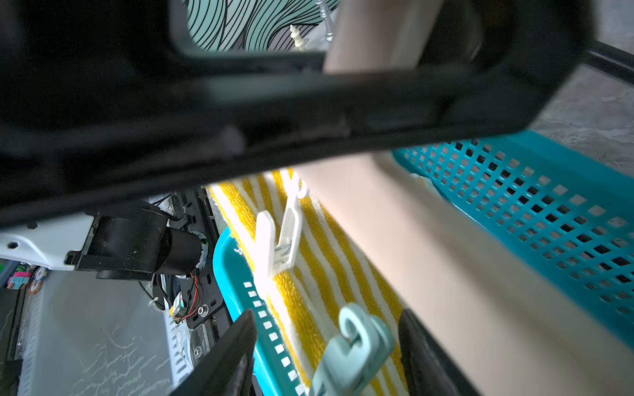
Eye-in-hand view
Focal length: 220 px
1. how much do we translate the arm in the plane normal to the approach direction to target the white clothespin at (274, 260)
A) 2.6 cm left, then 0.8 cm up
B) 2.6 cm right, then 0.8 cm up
A)
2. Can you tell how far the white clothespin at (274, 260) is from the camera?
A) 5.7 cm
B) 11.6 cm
B)
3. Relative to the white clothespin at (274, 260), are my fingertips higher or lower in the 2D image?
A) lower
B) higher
A)
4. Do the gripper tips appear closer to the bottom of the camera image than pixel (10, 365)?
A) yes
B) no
B)
